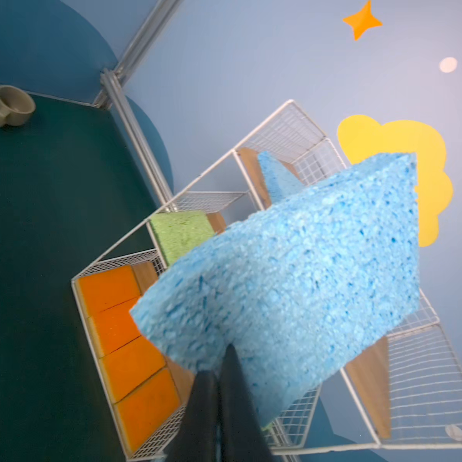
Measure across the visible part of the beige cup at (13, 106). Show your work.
Actual span: about 8.0 cm
Edge pixels: (12, 86), (14, 125)
Span in the image = sqrt((14 - 12)^2 + (125 - 86)^2) = 39 px
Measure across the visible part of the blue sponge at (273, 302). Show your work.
Actual span: about 10.9 cm
Edge pixels: (187, 368), (415, 195)
Span in the image = sqrt((415 - 187)^2 + (368 - 195)^2) = 286 px
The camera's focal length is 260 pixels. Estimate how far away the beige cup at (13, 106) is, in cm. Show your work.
Distance = focal length * actual span / span in the image = 260 * 8.0 / 39 = 53.3 cm
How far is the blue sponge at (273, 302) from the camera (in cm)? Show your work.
Distance = focal length * actual span / span in the image = 260 * 10.9 / 286 = 9.9 cm
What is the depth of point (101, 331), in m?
0.47
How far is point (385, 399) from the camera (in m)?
0.27
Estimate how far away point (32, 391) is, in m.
0.39
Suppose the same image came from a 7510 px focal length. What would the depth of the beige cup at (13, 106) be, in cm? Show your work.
Distance = focal length * actual span / span in the image = 7510 * 8.0 / 39 = 1540.5 cm
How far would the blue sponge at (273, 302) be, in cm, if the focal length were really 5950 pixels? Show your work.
Distance = focal length * actual span / span in the image = 5950 * 10.9 / 286 = 226.8 cm
